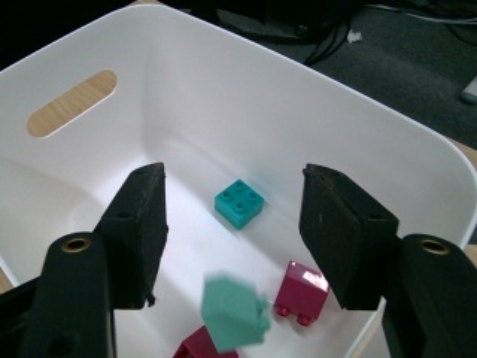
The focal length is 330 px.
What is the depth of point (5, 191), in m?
0.23
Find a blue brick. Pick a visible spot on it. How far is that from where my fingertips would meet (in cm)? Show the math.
Where the fingertips would meet: pixel (233, 197), depth ≈ 11.2 cm
Blue brick: pixel (237, 200), depth ≈ 28.3 cm
Ahead = object depth - fingertip depth = 28.3 - 11.2 = 17.1 cm
Right of the fingertips ≈ 1.7 cm
Down from the fingertips ≈ 1.2 cm
Distance = sqrt(ahead^2 + right^2 + down^2) = sqrt(17.1^2 + 1.7^2 + 1.2^2) = 17.2 cm
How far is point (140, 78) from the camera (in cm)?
29.0
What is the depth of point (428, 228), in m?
0.17
